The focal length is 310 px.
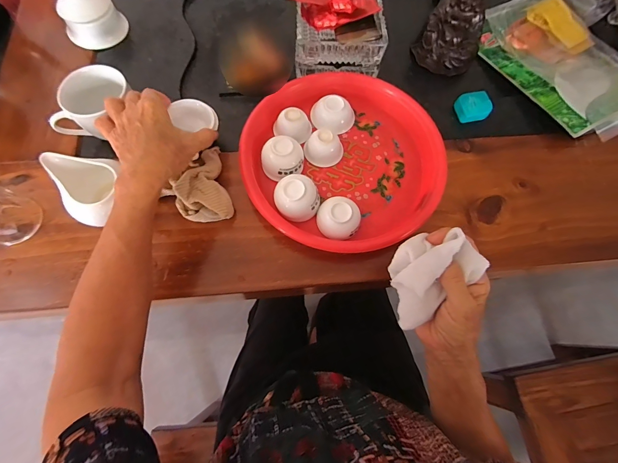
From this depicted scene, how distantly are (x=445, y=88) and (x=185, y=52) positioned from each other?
0.405m

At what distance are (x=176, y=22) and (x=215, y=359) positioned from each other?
3.012ft

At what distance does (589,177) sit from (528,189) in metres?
0.097

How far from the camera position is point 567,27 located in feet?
1.601

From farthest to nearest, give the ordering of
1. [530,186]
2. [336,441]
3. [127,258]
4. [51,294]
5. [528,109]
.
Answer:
[528,109] → [530,186] → [51,294] → [336,441] → [127,258]

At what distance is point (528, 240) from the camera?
0.393m

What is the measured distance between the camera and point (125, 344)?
26.7cm

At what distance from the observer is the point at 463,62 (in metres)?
0.468

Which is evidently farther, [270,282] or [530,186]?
[530,186]

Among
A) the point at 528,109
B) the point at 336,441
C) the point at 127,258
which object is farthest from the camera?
the point at 528,109

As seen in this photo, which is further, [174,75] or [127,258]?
[174,75]

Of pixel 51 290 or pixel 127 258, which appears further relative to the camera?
pixel 51 290

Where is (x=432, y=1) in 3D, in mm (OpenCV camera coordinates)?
(220, -412, 556)

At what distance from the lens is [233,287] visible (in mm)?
363

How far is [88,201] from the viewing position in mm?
348

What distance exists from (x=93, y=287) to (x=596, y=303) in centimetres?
159.3

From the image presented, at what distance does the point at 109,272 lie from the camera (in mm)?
263

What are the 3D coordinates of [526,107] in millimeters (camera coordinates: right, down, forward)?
(322, -183, 461)

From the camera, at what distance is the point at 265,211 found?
364 millimetres

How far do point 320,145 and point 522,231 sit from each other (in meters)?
0.280

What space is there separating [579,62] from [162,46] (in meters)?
0.639

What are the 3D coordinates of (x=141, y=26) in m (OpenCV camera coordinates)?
(-0.266, -0.327, 0.495)

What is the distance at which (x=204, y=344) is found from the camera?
3.352ft
